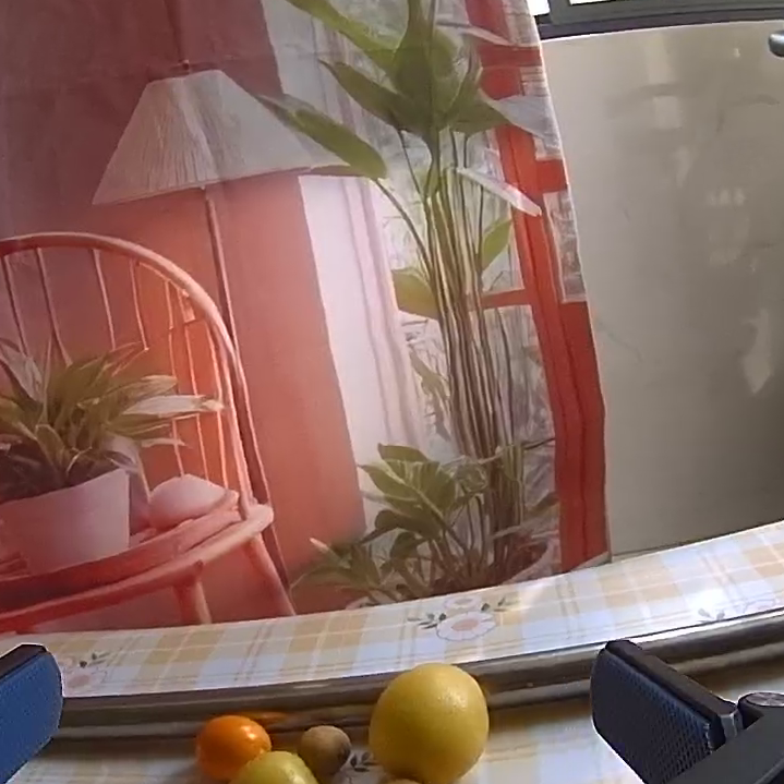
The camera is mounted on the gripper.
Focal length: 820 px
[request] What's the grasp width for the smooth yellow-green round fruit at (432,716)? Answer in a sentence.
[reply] The physical width of the smooth yellow-green round fruit at (432,716) comes out to 2.1 inches.
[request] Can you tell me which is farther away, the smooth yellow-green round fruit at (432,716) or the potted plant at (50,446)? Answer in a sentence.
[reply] Of the two, the smooth yellow-green round fruit at (432,716) and the potted plant at (50,446), the farther is the potted plant.
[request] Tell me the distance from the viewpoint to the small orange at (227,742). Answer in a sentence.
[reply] Along the camera's viewing axis, the small orange at (227,742) is 15.5 inches out.
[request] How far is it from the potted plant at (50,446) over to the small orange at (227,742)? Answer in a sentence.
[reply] The straight-line distance between the potted plant at (50,446) and the small orange at (227,742) is 18.3 inches.
